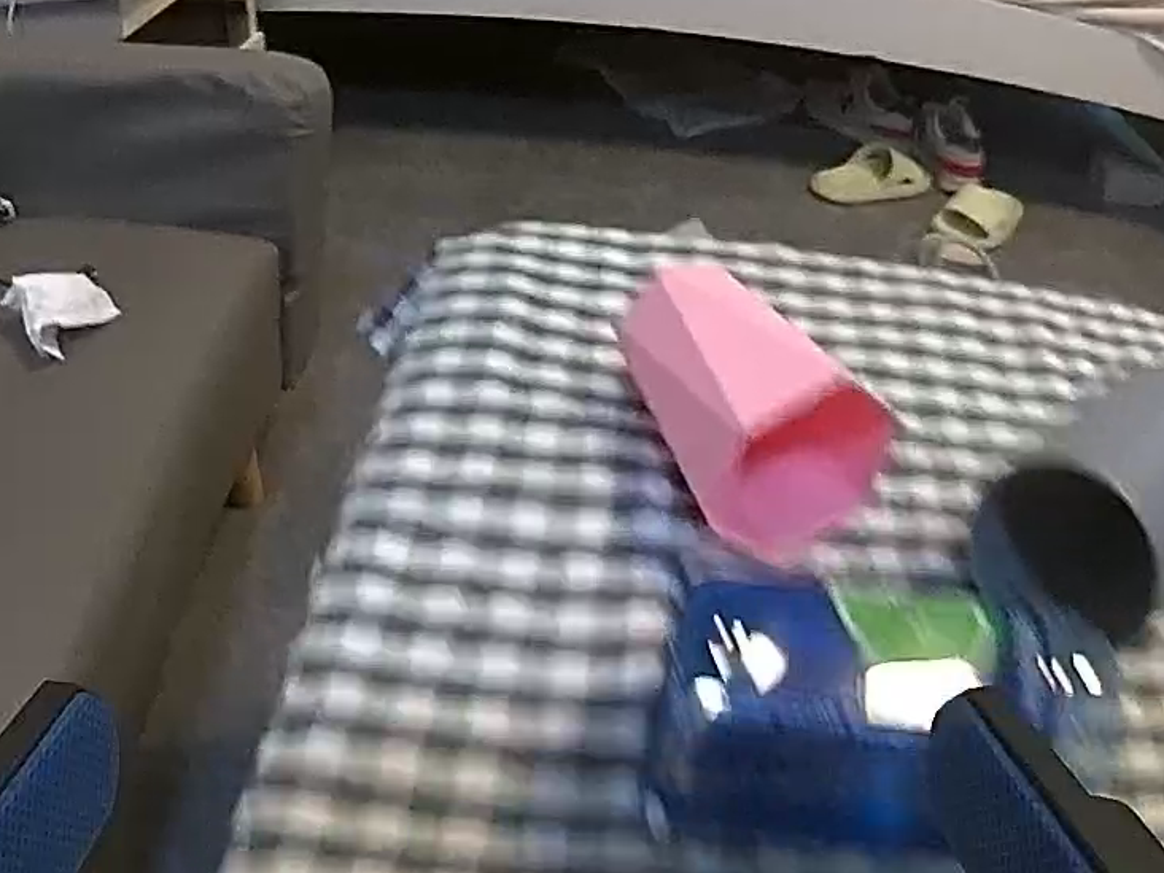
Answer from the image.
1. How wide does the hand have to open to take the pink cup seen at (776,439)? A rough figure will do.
6 cm
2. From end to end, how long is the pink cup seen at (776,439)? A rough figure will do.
10 cm
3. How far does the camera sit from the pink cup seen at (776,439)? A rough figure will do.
28 cm
